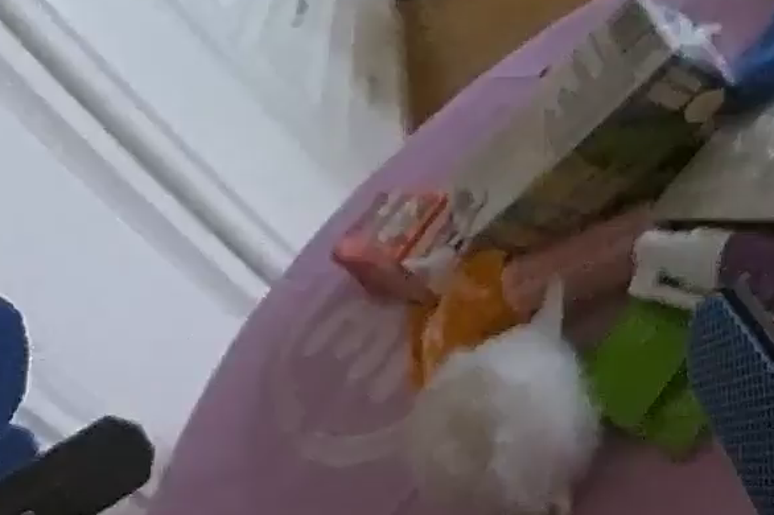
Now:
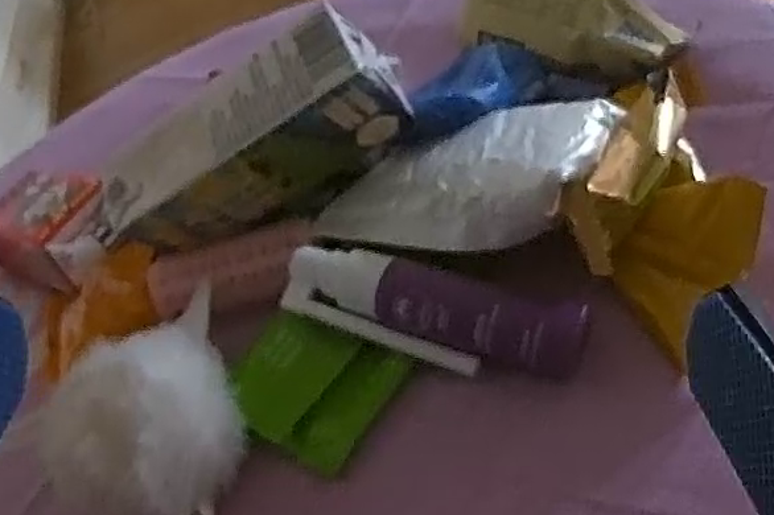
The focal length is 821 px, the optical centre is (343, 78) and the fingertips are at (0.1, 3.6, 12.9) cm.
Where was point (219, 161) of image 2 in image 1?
[556, 159]
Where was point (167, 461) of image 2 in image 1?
[523, 456]
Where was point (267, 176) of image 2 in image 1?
[604, 166]
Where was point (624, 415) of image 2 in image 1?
out of view
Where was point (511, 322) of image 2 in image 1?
out of view
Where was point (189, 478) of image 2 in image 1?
[545, 471]
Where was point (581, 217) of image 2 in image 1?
out of view
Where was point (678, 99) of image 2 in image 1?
out of view
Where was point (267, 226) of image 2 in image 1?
[612, 215]
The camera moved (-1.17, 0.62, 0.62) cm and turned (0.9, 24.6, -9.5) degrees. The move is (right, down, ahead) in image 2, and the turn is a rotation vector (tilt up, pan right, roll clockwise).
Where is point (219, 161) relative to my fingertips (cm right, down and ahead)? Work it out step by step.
In image 1: (556, 159)
Lens distortion: too large to triangulate
Estimated depth ~ 29.7 cm
Right of the camera = (x - centre x) * depth / focal length = (219 - 343) * 29.7 / 821 = -4.5 cm
Down from the camera = (y - centre y) * depth / focal length = (161 - 78) * 29.7 / 821 = 3.0 cm
From the fingertips = (right, down, depth) - fingertips = (-4.5, 3.0, 29.7) - (0.1, 3.6, 12.9) = (-4.6, -0.6, 16.8) cm
If I closed now, would that point be between the fingertips? no
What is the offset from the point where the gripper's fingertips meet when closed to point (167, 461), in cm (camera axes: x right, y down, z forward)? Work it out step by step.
In image 1: (523, 456)
Lens distortion: too large to triangulate
Estimated depth ~ 23.2 cm
Right of the camera ~ -5.5 cm
Down from the camera ~ 12.0 cm
From the fingertips = (right, down, depth) - fingertips = (-5.5, 12.0, 23.2) - (0.1, 3.6, 12.9) = (-5.6, 8.4, 10.3) cm
If I closed now, would that point be between the fingertips? no
